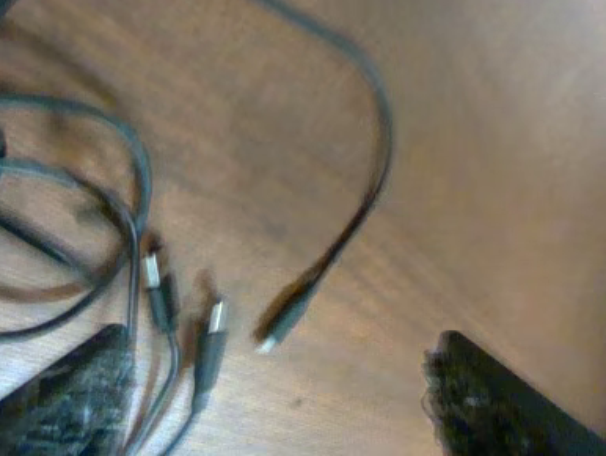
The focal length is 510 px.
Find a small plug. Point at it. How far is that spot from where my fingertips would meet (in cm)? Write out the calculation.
Where the fingertips would meet: at (287, 354), depth ≈ 9.5 cm
Small plug: at (289, 313), depth ≈ 25.5 cm
Ahead = object depth − fingertip depth = 25.5 − 9.5 = 16.0 cm
Right of the fingertips ≈ -0.1 cm
Down from the fingertips ≈ 3.6 cm
Distance = √(ahead² + right² + down²) = √(16.0² + (-0.1)² + 3.6²) = 16.4 cm
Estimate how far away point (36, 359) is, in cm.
18.0
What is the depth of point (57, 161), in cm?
16.9
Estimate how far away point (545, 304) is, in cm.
46.8
